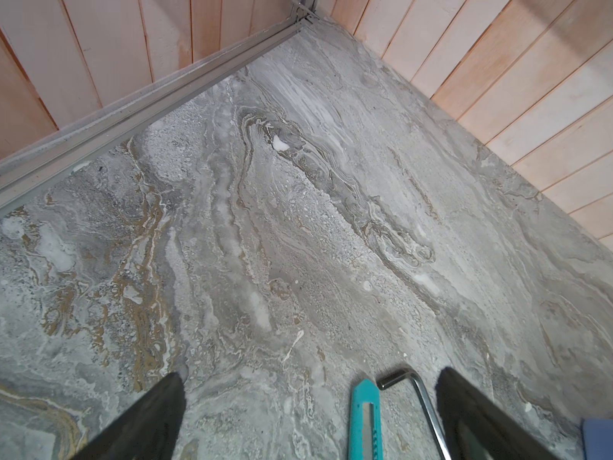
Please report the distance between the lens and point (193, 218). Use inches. 9.4 in
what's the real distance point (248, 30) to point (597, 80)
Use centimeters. 54.2 cm
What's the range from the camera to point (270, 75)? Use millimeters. 354 mm
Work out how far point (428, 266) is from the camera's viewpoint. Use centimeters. 30.8 cm
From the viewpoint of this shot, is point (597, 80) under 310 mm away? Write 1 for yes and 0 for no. 0
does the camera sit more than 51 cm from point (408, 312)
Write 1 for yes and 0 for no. 0
